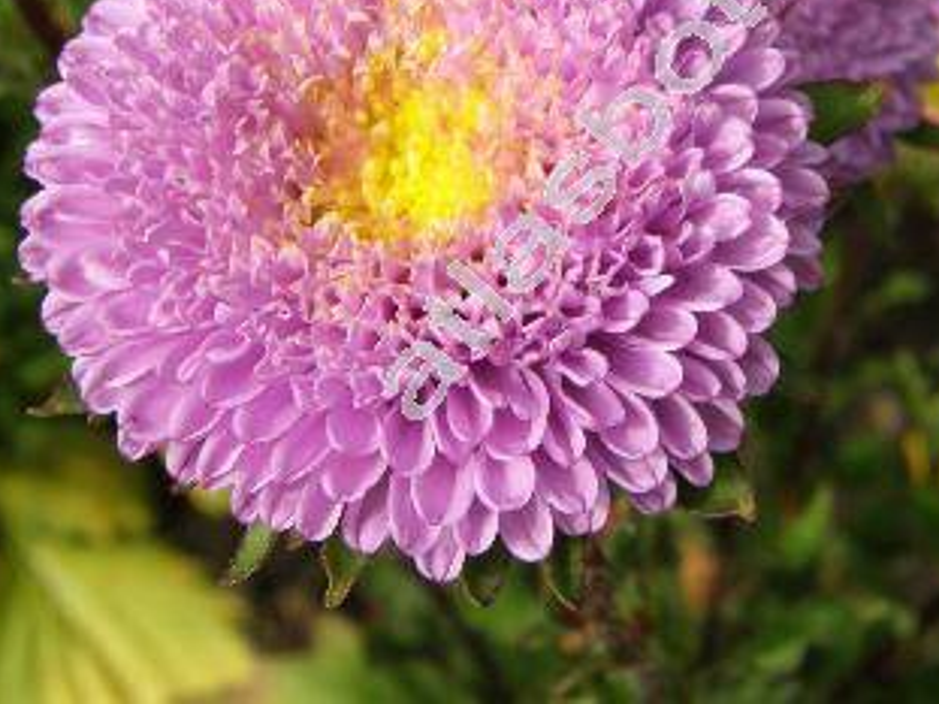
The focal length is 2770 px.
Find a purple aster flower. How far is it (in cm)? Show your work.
Position in the image: (403, 179)
Endpoints: (40, 137), (813, 270)
Size in the image = √((813 - 40)² + (270 - 137)²) = 784 px
Real size ≈ 6.2 cm
Distance = focal length × real size / size in the image = 2770 × 6.2 / 784 = 21.9 cm
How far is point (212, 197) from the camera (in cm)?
21.9
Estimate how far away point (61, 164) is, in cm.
21.8
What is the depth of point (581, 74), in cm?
22.1
